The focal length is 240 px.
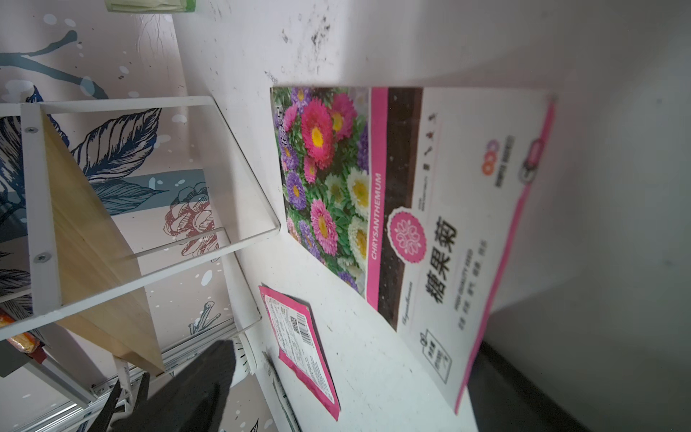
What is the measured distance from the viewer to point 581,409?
0.244 feet

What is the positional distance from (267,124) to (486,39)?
0.570 ft

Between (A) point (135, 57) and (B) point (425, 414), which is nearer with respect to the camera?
(B) point (425, 414)

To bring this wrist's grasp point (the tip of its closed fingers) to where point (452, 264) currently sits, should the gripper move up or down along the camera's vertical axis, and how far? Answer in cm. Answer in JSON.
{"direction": "up", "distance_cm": 3.4}

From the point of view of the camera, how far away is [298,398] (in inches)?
14.71

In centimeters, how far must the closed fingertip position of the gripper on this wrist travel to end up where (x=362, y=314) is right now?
6.8

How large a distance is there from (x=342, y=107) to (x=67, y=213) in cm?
26.2

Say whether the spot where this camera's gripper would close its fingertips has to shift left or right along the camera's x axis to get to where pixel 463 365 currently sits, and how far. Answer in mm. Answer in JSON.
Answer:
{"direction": "right", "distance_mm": 43}

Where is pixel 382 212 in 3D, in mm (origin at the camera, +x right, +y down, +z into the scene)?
(16, 0, 109)

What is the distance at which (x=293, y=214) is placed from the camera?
0.204 metres

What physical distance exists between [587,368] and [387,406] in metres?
0.134

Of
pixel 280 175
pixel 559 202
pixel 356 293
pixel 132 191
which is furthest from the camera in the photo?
pixel 132 191

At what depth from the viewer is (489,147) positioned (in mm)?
67

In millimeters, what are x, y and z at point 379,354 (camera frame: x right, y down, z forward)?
(22, 85, 158)

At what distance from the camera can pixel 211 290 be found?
0.821 meters

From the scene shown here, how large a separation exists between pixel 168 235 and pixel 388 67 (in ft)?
2.440

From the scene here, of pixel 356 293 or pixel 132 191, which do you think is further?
pixel 132 191

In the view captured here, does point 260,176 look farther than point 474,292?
Yes

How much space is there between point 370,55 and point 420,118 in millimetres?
41

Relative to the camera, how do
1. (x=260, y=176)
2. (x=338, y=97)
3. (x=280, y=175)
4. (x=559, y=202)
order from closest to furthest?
(x=559, y=202) → (x=338, y=97) → (x=280, y=175) → (x=260, y=176)

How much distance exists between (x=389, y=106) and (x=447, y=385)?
0.108 metres

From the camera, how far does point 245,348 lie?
693 mm

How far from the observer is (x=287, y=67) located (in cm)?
15.7

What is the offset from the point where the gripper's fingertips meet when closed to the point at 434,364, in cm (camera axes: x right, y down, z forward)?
(3.8, 1.0, 0.9)

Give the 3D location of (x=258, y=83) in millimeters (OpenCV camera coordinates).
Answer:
(-71, -100, 199)

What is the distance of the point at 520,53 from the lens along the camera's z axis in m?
0.064

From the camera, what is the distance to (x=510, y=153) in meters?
0.063
